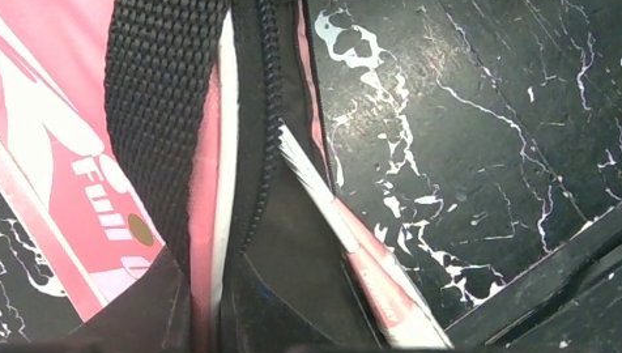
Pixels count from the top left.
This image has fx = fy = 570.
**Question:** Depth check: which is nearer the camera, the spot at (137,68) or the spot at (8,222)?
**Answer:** spot at (137,68)

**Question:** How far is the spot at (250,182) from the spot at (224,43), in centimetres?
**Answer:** 2.6

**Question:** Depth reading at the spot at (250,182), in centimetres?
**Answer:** 10.7

